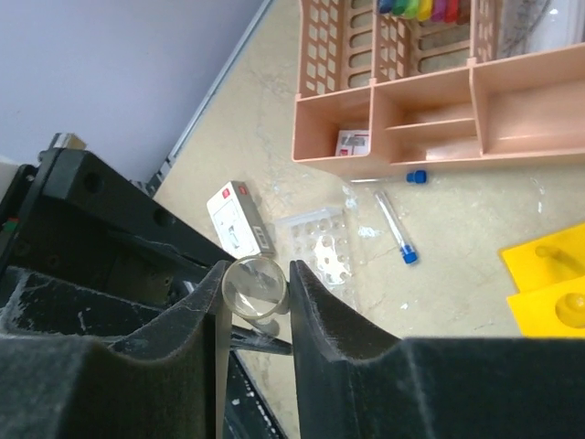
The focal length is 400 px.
Operator: I wonder if the surface at 415,355 is further away from the camera than the surface at 545,220.
Robot: No.
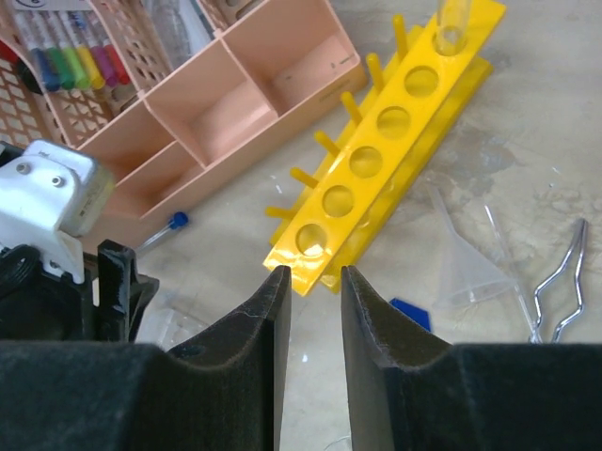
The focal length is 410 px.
Operator: I wonder if the surface at 588,60 is further away from the camera than the surface at 115,381.
Robot: Yes.
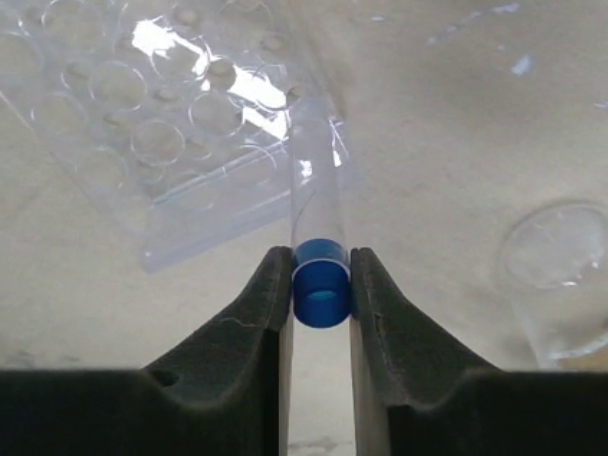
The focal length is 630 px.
Operator: I wonder if the surface at 168,335 is further away from the camera than the surface at 395,12.
Robot: Yes.
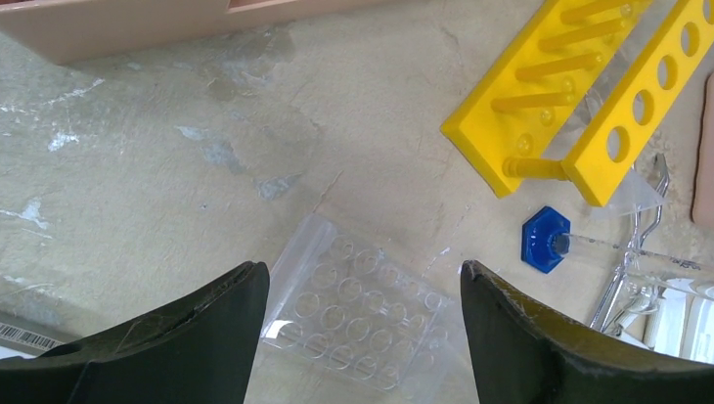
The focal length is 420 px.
Operator: I wonder if the surface at 122,370 is further away from the camera than the surface at 198,155.
Robot: No.
